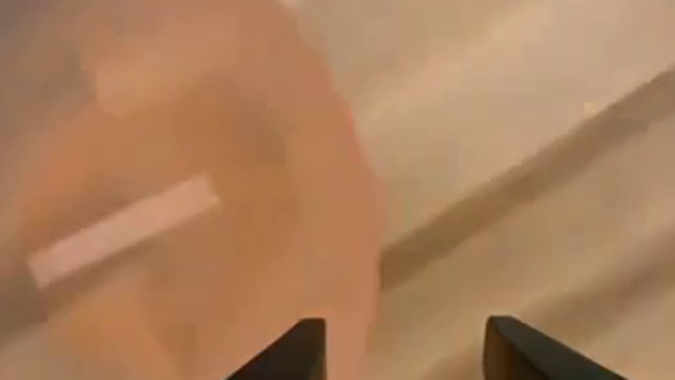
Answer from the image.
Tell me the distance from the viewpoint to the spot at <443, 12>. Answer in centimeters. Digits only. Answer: 21.5
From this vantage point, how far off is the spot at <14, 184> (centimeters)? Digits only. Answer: 22.9
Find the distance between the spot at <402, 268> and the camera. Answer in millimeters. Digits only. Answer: 218
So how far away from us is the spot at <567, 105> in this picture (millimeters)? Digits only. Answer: 212
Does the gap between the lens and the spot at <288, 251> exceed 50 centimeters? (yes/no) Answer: No
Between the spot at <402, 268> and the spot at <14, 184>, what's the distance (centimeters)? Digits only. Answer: 14.2
